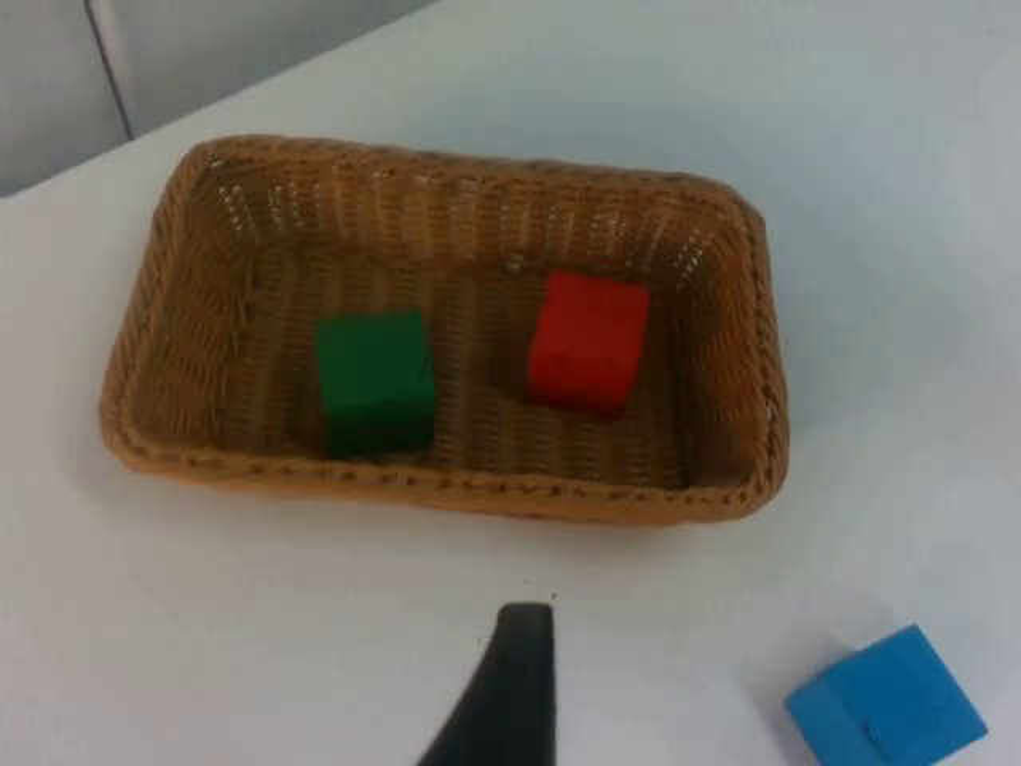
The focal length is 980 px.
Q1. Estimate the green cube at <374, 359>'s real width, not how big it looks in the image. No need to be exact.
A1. Approximately 0.05 meters.

